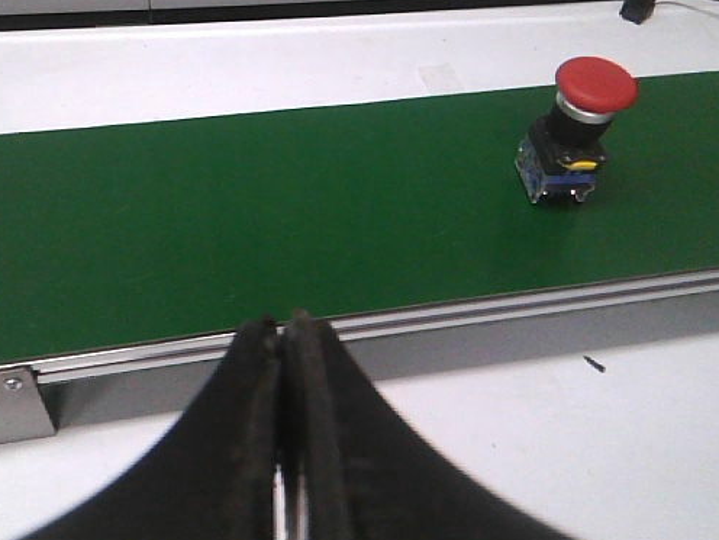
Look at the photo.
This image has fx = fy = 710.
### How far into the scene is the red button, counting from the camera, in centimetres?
around 33.6 cm

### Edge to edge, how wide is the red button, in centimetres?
around 3.6 cm

